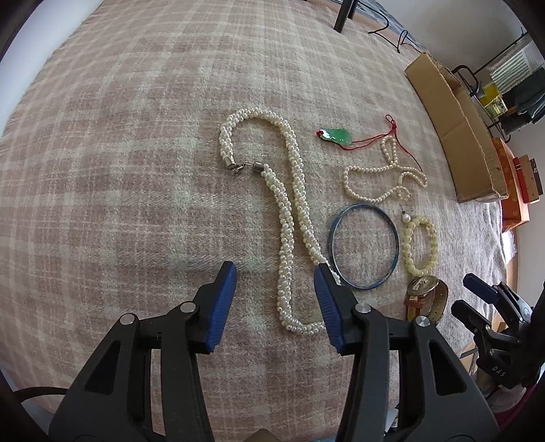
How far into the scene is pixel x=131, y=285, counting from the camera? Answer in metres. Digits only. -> 0.106
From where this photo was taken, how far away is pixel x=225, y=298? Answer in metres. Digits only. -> 0.094
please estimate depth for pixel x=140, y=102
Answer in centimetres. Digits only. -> 12.8
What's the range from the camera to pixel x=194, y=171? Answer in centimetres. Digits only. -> 13.1
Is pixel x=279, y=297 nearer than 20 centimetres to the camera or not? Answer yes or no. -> yes
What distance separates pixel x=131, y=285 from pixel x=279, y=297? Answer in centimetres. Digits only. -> 9.7
